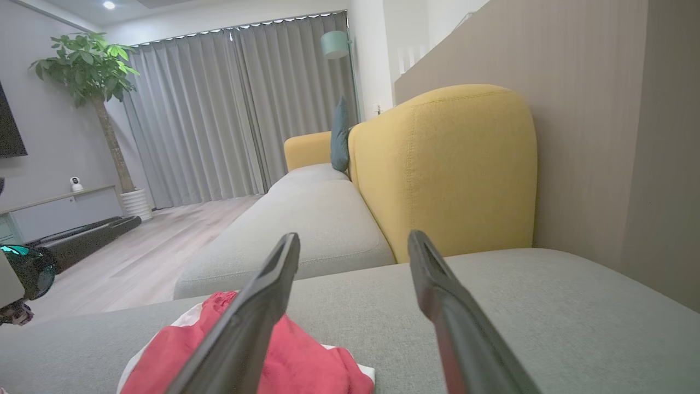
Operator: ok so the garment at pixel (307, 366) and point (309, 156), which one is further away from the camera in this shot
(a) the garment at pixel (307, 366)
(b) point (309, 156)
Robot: (b) point (309, 156)
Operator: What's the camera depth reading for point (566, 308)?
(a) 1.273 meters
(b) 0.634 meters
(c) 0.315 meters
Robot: (c) 0.315 meters
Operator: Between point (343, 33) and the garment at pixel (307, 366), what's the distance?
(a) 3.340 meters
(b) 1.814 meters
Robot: (a) 3.340 meters
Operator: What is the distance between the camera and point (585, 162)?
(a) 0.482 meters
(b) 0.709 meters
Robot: (a) 0.482 meters
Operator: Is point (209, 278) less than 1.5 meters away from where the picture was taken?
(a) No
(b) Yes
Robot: (b) Yes
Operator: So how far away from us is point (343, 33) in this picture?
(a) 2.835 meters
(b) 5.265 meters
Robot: (a) 2.835 meters
